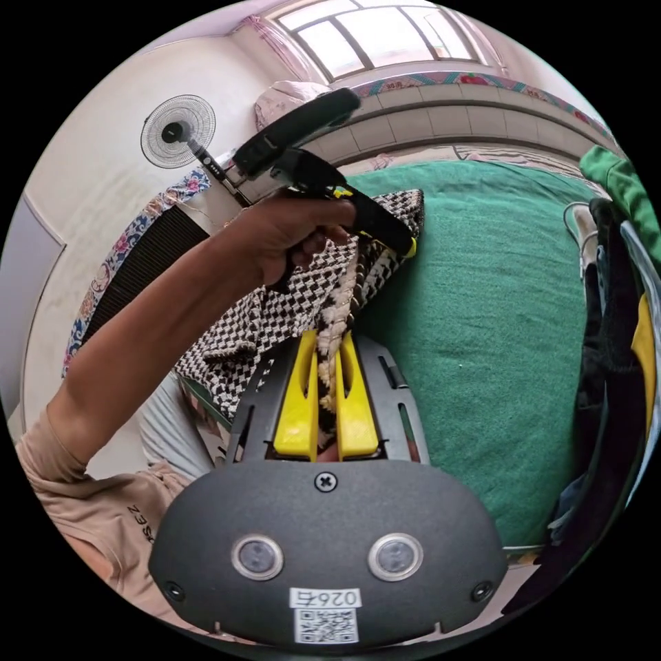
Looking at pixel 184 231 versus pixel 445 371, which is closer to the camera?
pixel 445 371

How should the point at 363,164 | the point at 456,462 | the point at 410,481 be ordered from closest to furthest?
the point at 410,481 < the point at 456,462 < the point at 363,164

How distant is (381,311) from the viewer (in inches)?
11.74

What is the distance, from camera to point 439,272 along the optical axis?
280 mm

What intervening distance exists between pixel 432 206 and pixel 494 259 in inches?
8.14

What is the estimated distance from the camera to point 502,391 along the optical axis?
17.5 centimetres

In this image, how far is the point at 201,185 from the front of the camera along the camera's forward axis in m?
1.142

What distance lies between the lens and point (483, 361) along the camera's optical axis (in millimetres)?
201

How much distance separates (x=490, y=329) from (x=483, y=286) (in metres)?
0.073

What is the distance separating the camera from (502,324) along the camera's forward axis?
205 mm

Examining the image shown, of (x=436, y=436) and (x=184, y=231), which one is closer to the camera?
(x=436, y=436)

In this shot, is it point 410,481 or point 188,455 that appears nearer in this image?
point 410,481

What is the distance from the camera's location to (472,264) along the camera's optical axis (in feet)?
0.848

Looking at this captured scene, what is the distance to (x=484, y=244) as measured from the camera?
261 mm

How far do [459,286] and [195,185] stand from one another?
200.0cm

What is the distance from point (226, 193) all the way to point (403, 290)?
2.055 m

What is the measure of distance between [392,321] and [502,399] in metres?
0.187

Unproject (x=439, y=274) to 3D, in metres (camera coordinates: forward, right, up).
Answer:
(0.279, 0.171, 0.098)

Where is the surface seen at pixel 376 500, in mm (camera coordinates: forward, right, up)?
(39, 11, -44)

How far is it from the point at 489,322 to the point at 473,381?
0.282 feet

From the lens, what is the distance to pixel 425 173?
0.408m

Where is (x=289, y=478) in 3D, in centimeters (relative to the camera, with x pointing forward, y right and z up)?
(4.4, -1.2, -4.0)

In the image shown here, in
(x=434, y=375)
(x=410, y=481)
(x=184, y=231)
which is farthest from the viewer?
(x=184, y=231)
